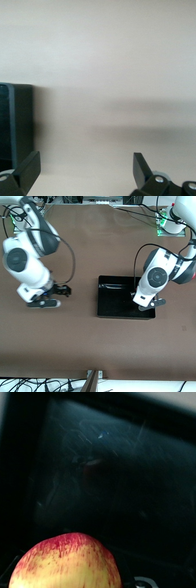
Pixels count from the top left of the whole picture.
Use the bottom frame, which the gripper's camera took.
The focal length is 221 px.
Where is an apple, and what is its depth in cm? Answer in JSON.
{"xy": [64, 576], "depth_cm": 10.3}
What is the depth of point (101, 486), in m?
0.273
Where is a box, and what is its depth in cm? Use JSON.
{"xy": [128, 485], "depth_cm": 26.9}
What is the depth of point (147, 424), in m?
0.249
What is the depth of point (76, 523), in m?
0.290
